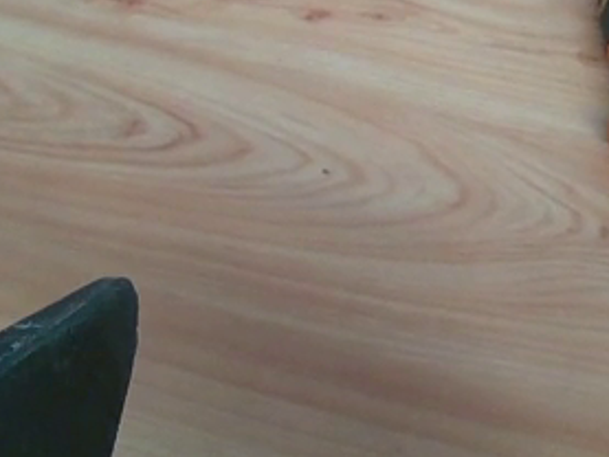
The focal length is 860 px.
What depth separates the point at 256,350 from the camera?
231 millimetres

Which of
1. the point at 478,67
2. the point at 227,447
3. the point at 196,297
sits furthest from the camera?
the point at 478,67

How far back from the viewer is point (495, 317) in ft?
0.776

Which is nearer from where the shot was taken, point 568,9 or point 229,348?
point 229,348

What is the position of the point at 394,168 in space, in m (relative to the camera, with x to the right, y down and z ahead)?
(0.028, -0.019, 0.265)

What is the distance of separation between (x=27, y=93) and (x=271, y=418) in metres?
0.135

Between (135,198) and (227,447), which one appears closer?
(227,447)

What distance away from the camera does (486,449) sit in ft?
0.708

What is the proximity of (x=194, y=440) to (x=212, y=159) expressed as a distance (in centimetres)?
8.8

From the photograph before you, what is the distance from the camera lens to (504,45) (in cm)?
29.5

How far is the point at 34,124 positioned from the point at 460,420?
157 mm

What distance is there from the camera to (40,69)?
286 mm

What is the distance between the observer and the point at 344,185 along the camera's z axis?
10.29 inches

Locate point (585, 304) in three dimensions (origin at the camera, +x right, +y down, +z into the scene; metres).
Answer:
(0.080, 0.022, 0.239)

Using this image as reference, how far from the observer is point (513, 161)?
10.50 inches

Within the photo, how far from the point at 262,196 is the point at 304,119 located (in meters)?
0.033

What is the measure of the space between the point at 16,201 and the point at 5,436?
0.535 feet

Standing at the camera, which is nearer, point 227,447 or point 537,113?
point 227,447

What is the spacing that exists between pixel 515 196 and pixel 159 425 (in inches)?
4.84

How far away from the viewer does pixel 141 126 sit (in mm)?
273

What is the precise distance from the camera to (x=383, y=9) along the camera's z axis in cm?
30.4

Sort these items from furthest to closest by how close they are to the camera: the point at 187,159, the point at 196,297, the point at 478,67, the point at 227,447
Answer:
the point at 478,67 > the point at 187,159 > the point at 196,297 > the point at 227,447

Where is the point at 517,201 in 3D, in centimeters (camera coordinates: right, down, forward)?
(6.5, -0.8, 25.8)
